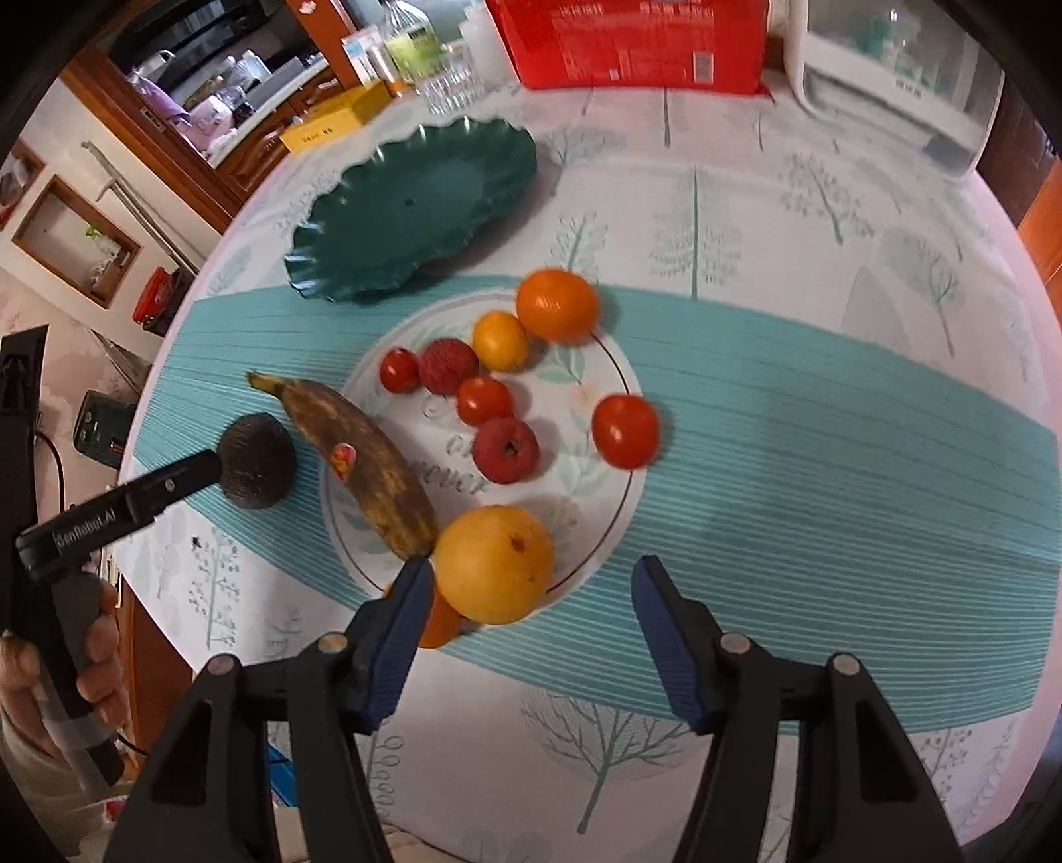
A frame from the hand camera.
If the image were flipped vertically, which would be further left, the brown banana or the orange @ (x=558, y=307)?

the brown banana

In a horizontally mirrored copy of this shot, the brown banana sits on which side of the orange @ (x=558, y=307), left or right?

right

